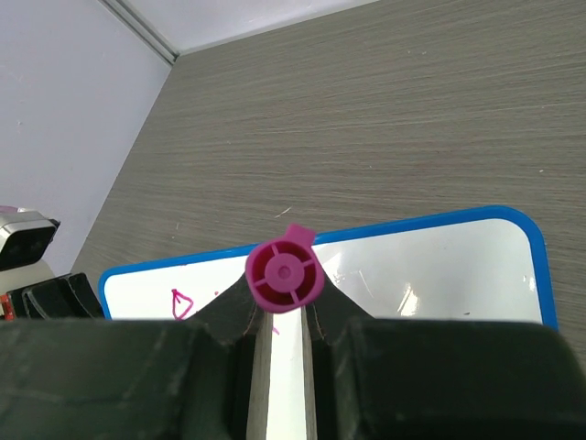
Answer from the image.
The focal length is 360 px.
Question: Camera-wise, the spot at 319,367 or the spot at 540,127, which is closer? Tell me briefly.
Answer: Looks like the spot at 319,367.

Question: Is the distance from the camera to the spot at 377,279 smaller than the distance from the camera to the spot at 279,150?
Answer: Yes.

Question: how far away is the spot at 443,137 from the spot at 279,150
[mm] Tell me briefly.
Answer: About 201 millimeters.

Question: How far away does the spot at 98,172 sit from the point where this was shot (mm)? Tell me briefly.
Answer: Looks like 693 millimeters.

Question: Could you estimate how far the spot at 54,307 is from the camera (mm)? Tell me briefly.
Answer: About 276 millimeters.

